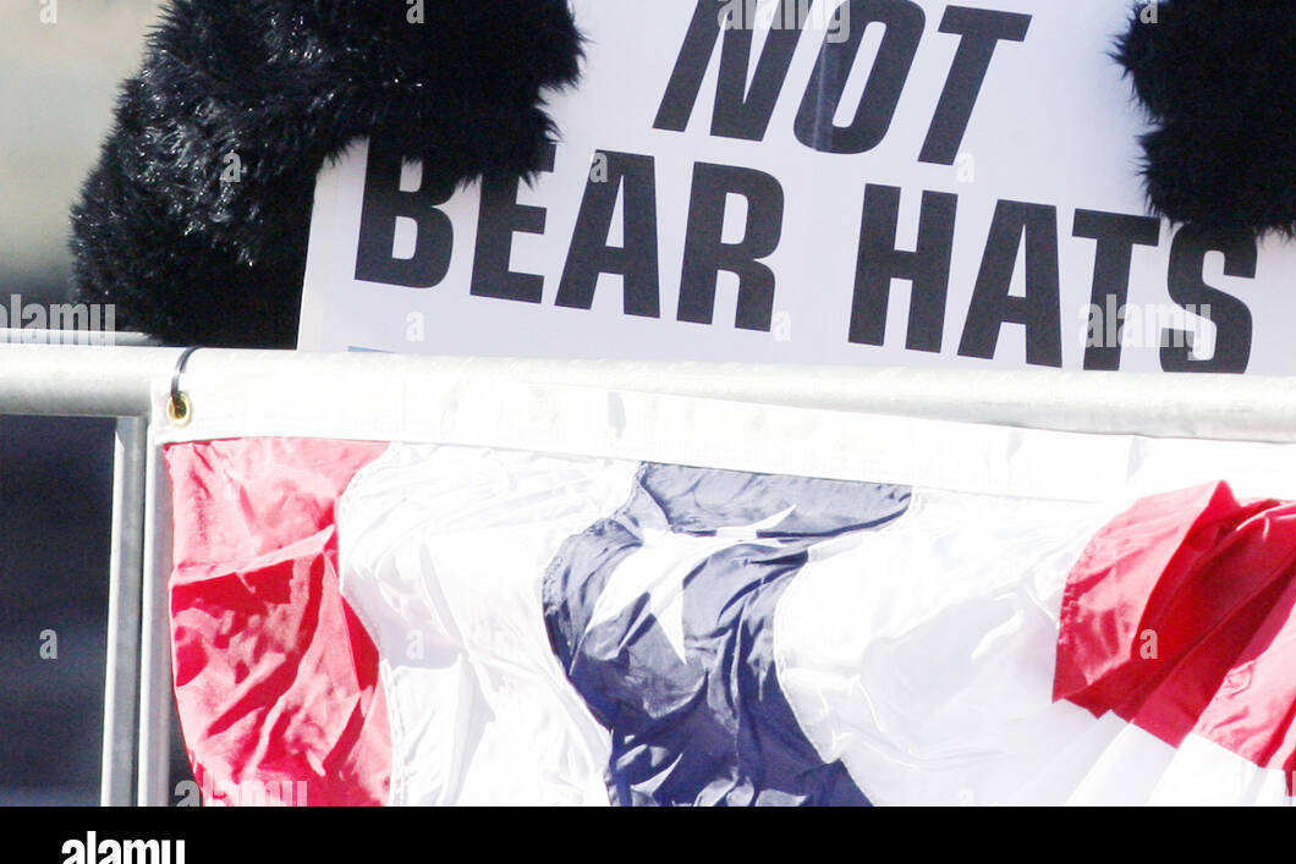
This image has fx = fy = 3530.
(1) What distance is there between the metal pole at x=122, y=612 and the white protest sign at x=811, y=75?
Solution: ~0.52 m
